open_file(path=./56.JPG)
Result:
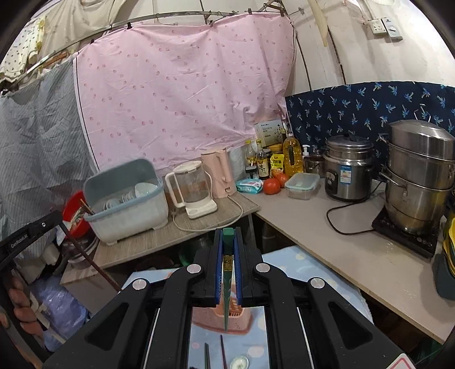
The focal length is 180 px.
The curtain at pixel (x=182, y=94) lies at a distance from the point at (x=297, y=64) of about 828 mm.
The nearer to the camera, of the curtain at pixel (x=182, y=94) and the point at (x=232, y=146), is the curtain at pixel (x=182, y=94).
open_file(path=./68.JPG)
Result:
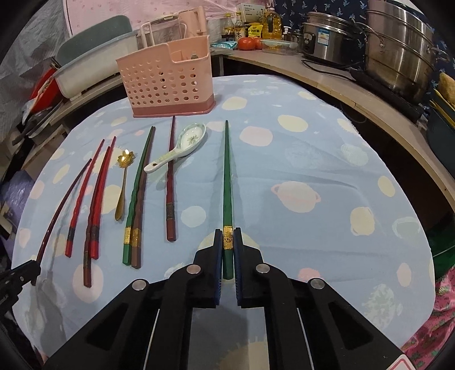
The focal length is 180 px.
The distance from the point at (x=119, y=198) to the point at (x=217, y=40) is 1101 mm.
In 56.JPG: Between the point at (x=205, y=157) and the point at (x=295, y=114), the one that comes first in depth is the point at (x=205, y=157).
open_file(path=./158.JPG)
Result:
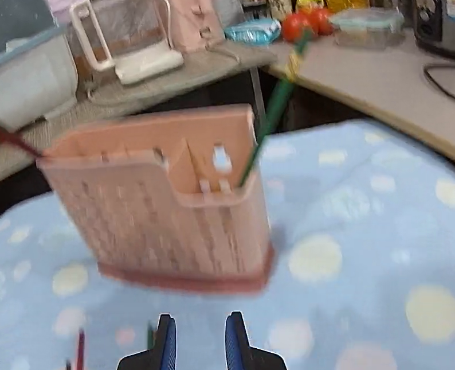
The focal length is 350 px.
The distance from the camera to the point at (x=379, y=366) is 219 mm.
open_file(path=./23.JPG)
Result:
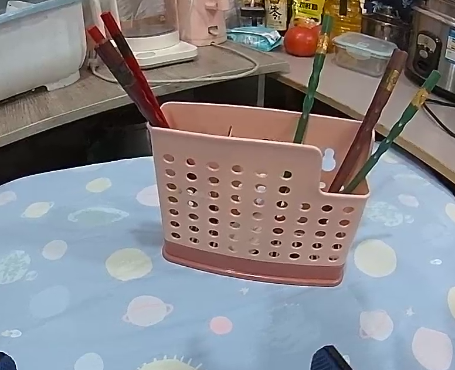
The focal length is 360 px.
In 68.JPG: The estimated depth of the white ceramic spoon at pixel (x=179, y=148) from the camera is 223 mm.
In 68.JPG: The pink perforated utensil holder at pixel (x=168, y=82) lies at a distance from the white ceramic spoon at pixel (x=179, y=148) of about 141 mm.
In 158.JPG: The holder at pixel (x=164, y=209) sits 264 mm from the camera.
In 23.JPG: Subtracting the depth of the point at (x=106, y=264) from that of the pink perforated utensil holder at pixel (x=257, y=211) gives -47 mm.
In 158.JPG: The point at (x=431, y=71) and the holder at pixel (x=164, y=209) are 573 mm apart.
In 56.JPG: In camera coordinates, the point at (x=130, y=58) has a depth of 625 mm.
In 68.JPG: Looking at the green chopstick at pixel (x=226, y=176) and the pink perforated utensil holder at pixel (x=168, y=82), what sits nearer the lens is the green chopstick.
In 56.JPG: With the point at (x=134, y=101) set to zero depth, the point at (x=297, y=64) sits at 206 mm.
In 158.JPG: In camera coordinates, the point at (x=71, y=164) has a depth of 260 mm.
